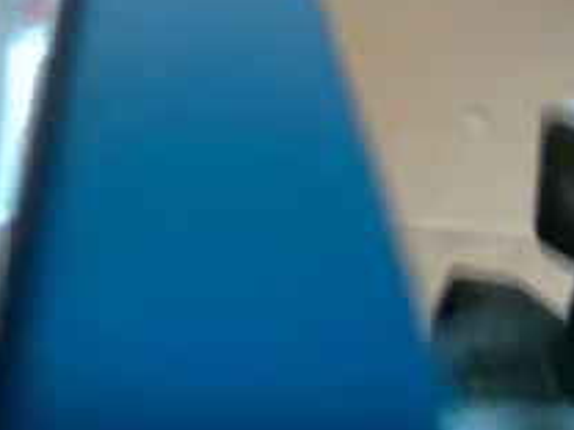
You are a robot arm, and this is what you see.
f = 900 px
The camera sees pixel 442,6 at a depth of 91 cm.
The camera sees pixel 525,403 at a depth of 22 cm.
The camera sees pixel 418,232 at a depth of 91 cm.
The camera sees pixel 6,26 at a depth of 48 cm.
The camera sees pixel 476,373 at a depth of 23 cm.
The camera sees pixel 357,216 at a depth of 6 cm.
